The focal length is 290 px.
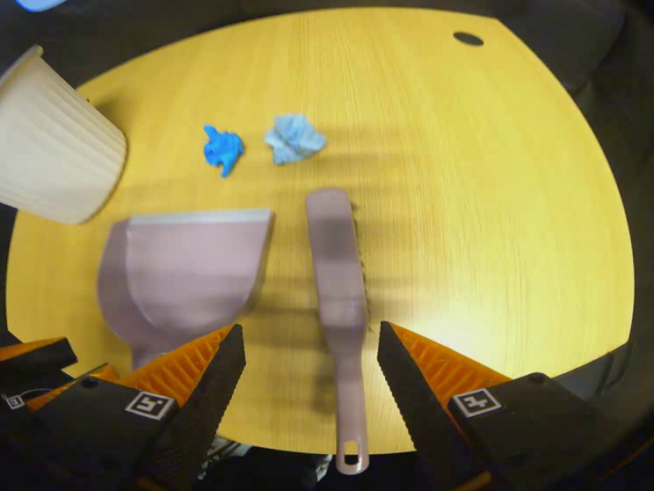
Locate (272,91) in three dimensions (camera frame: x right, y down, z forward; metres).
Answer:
(-0.066, -0.219, 0.302)

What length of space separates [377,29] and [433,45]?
10.2 centimetres

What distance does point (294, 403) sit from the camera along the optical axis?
0.208m

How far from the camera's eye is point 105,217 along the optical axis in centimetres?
28.7

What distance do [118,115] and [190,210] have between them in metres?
0.331

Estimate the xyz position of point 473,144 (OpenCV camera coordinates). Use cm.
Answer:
(15.1, -11.1, 24.2)

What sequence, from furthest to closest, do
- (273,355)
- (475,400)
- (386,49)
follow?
1. (386,49)
2. (273,355)
3. (475,400)

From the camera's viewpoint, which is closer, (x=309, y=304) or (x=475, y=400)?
(x=475, y=400)

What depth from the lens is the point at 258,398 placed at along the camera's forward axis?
213 mm

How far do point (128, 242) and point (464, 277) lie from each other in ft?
1.119

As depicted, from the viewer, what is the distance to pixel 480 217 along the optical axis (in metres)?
0.222

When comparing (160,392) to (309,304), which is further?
(309,304)

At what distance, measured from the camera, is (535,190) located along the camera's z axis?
8.61 inches

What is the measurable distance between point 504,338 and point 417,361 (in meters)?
0.137

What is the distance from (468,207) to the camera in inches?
8.91

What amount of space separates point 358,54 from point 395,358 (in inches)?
16.09

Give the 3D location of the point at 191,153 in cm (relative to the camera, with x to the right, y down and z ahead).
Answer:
(-16.3, -12.4, 29.4)

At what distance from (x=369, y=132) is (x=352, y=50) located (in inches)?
7.55

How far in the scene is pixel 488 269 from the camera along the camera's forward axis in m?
0.209

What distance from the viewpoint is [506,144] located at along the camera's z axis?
23.7 cm

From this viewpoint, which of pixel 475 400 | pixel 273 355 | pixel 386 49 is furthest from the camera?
pixel 386 49

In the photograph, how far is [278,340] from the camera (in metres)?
0.226

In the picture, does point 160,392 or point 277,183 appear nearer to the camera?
point 160,392
